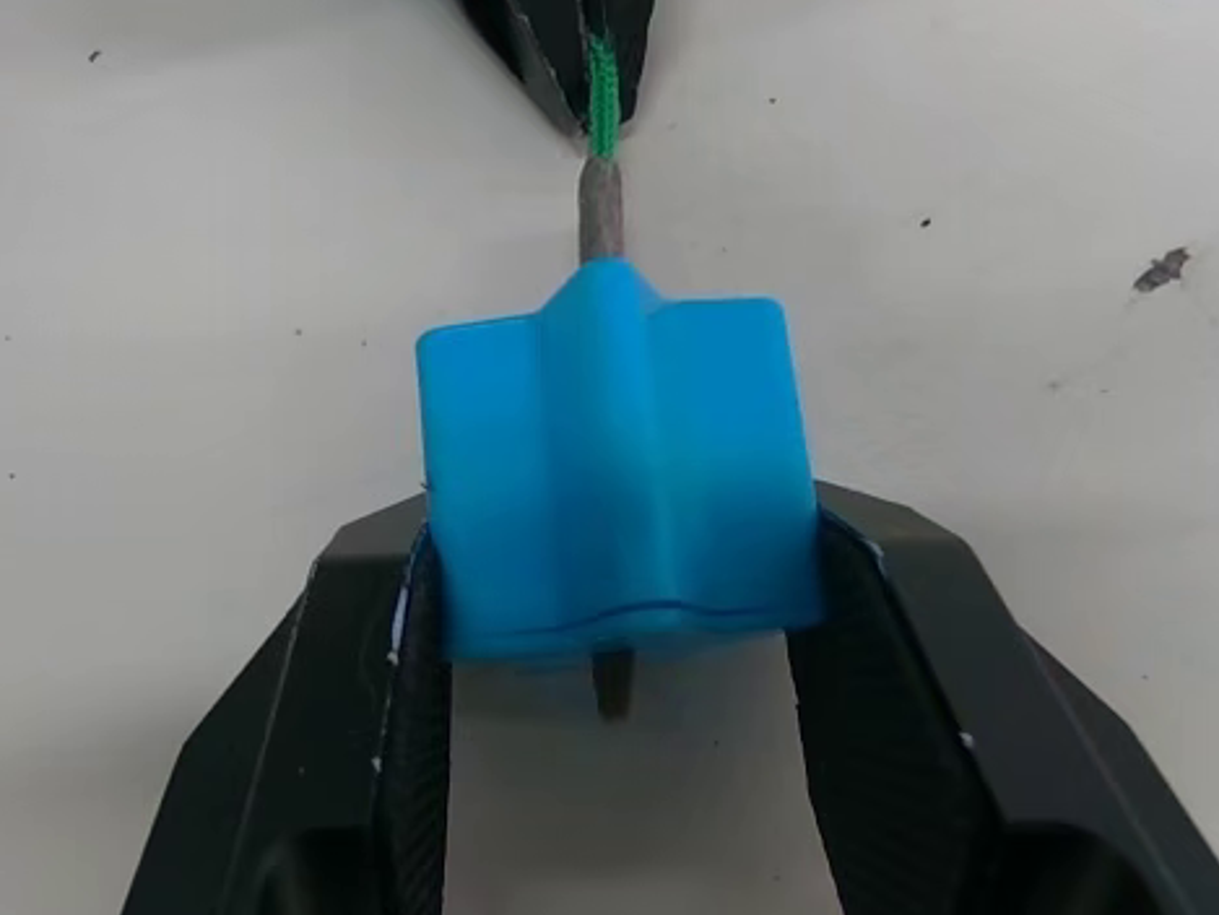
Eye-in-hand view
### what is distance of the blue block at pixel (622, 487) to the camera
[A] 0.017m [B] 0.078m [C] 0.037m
B

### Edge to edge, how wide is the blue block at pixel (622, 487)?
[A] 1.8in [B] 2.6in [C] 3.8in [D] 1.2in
D

